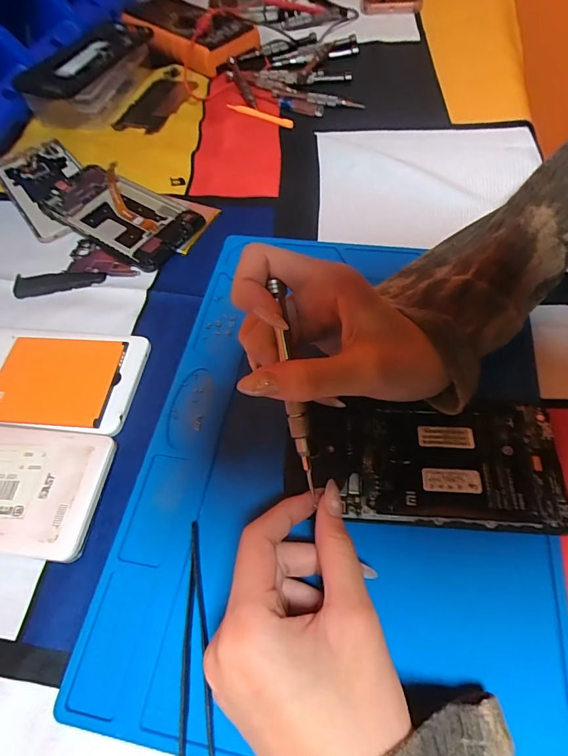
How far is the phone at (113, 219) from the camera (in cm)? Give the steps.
Opposite edges: (55, 183), (188, 249)
True span across the view ≈ 13.0 cm
Span in the image = √((188 − 55)² + (249 − 183)²) = 148 px
Focal length ≈ 410 px
Depth = focal length × true span / span in the image = 410 × 13.0 / 148 = 36.0 cm
